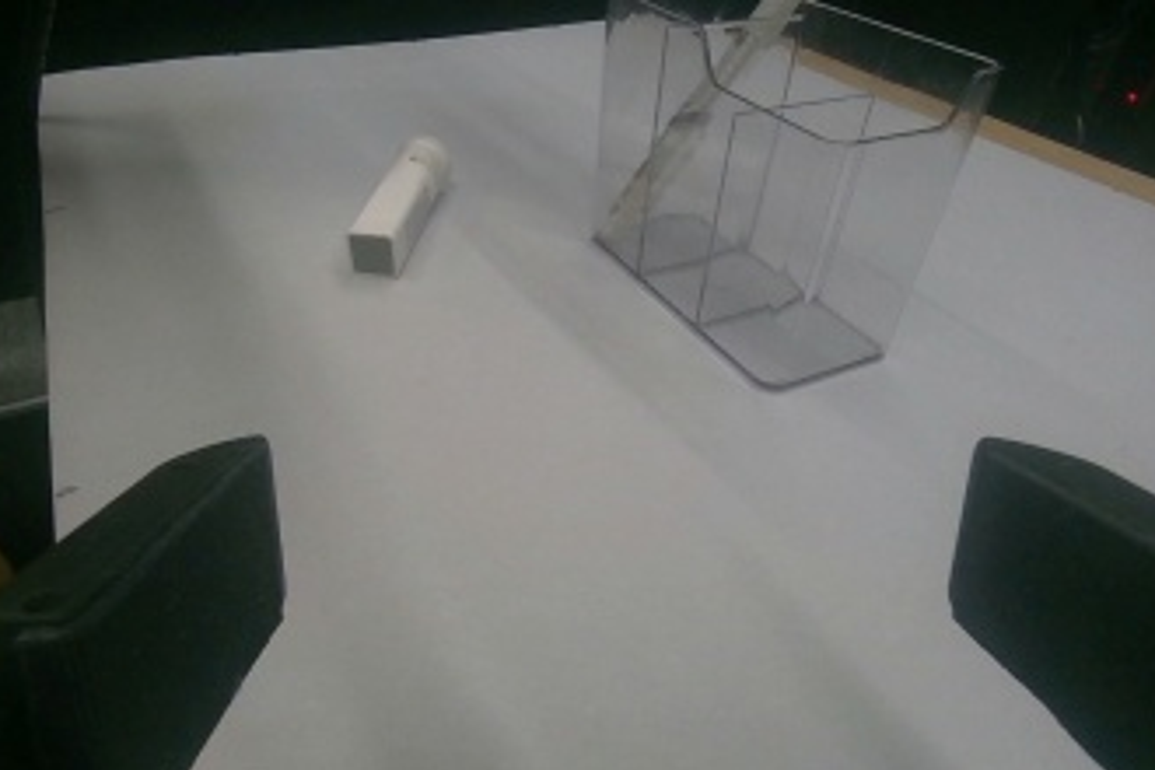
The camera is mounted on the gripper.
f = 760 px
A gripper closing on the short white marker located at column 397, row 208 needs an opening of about 24 mm.
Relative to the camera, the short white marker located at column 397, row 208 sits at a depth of 315 mm.
